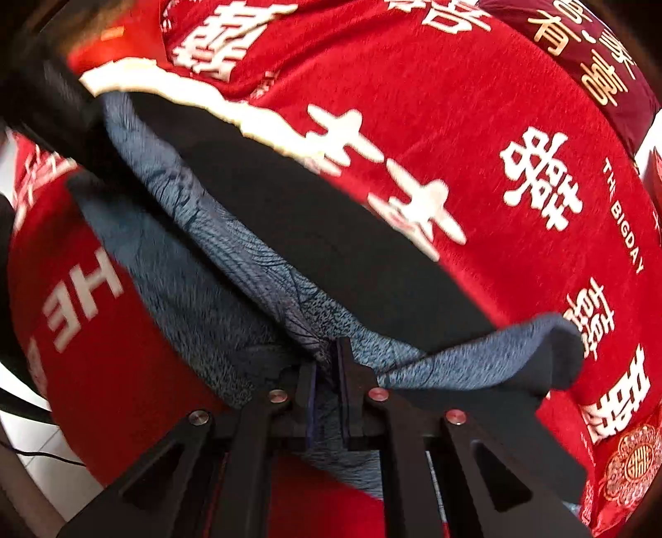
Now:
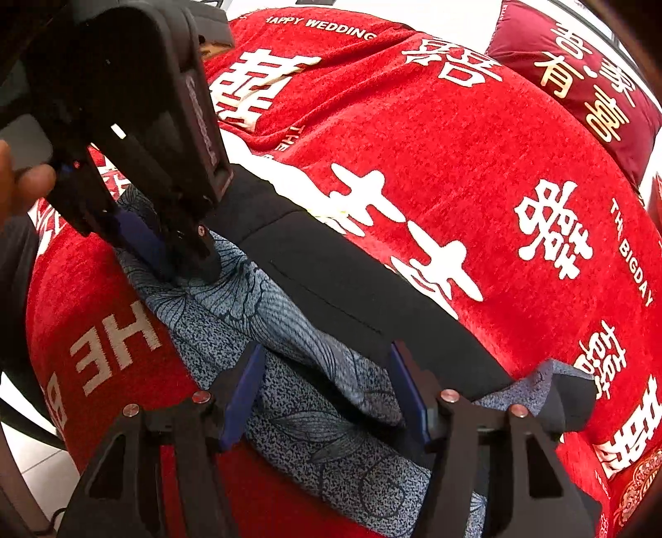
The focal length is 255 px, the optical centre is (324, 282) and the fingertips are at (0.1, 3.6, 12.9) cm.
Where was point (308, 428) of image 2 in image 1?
[262, 364]
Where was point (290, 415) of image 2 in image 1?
[244, 349]
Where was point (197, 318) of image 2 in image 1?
[151, 252]
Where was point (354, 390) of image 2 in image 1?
[308, 334]
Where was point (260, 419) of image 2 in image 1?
[216, 355]
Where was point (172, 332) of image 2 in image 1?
[132, 274]
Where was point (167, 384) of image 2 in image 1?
[130, 329]
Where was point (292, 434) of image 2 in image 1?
[247, 370]
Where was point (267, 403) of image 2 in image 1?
[220, 335]
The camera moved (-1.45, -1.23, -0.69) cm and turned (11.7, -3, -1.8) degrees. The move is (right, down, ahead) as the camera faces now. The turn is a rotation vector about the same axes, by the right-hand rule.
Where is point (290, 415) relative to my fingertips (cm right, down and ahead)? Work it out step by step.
Same point in image 1: (244, 349)
Lens distortion: noticeable, but triangulation still works here
With the camera's turn undone = (244, 349) rotated by (-11.7, 3, 1.8) degrees = (250, 404)
Parallax in x = 250 − 290 = -40 px
Pixels from centre = 250 − 324 = -74 px
Depth = (focal length × move right − pixels from centre × move ahead) / parallax = (255 × (-1.45) − (-74) × (-0.69)) / (-40) = (-369.75 − 51.06) / (-40) = -420.81 / (-40) = 10.5 cm
Right of the camera ≈ -1.6 cm
Down from the camera ≈ 6.1 cm
From the fingertips = (right, down, depth) − fingertips = (-1.6, 6.1, 10.5) − (0.1, 3.6, 12.9) = (-1.7, 2.5, -2.4) cm
Between the fingers? maybe
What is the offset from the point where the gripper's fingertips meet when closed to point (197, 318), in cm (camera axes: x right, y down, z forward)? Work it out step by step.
Same point in image 1: (151, 252)
Lens distortion: too large to triangulate
Depth by eye ≈ 12.9 cm
Right of the camera ≈ -7.1 cm
Down from the camera ≈ 2.0 cm
From the fingertips = (right, down, depth) − fingertips = (-7.1, 2.0, 12.9) − (0.1, 3.6, 12.9) = (-7.2, -1.6, 0.0) cm
Between the fingers? no
